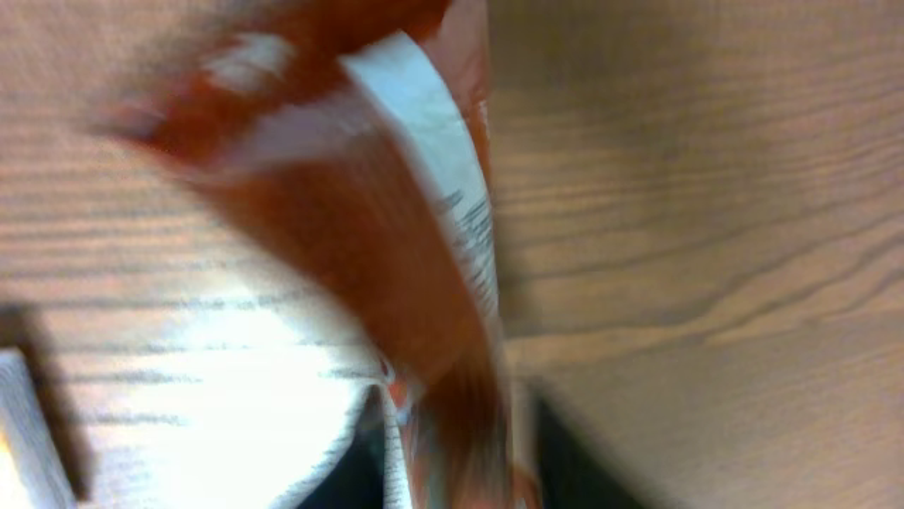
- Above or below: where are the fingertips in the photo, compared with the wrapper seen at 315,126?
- Below
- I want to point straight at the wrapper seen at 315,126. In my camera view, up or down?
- Up
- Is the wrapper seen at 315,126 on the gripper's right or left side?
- Left
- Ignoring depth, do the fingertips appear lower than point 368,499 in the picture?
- No
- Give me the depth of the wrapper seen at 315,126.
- ~0.163 m
